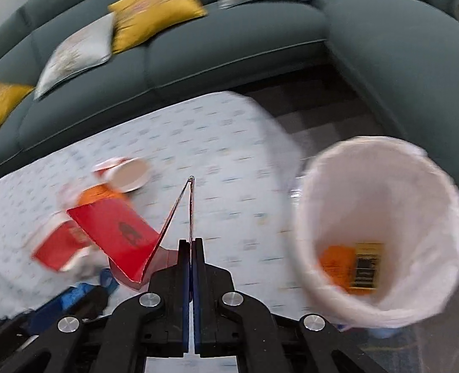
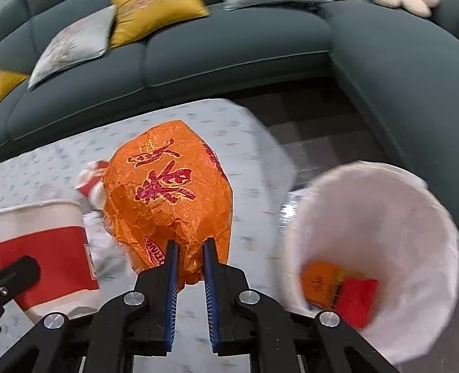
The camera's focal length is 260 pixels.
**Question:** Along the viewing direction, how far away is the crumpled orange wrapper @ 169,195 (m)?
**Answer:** 0.130 meters from the camera.

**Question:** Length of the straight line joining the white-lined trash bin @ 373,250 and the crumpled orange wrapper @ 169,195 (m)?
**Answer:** Close to 0.427 meters.

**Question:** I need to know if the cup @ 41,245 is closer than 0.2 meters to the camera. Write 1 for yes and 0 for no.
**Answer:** 1

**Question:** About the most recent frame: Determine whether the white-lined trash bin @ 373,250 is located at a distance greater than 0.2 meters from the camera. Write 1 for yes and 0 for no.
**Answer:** 1

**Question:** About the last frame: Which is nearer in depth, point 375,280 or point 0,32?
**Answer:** Going with point 375,280.

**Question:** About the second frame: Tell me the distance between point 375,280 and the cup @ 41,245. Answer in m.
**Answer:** ~0.490 meters

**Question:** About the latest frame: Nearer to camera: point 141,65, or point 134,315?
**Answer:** Point 134,315 is closer.

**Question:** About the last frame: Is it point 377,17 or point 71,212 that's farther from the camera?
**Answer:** Point 377,17.

